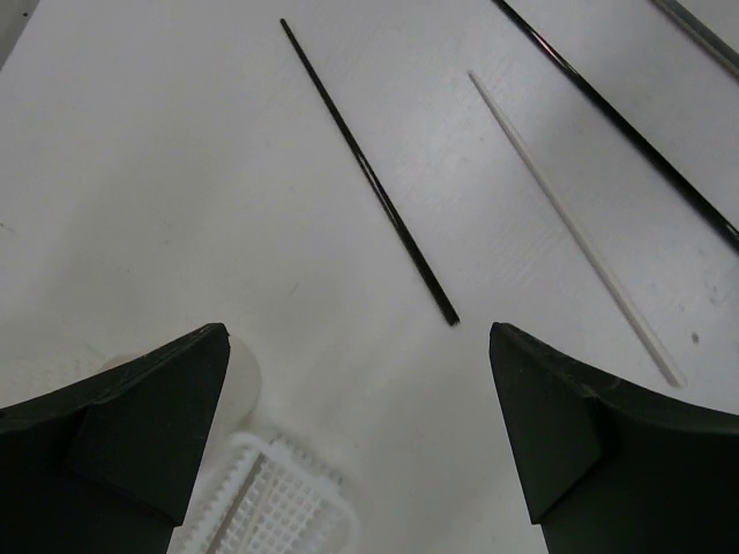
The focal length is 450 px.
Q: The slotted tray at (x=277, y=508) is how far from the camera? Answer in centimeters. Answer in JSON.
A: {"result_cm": 31.4}
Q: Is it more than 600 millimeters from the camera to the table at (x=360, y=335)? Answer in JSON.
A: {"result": false}
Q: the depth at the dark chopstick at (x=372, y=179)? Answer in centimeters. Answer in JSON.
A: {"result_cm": 28.8}
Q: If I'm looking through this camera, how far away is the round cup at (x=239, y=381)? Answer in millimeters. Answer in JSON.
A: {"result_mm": 282}
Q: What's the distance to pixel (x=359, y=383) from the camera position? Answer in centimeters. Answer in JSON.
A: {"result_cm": 30.2}
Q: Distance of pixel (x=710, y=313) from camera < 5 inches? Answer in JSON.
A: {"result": false}
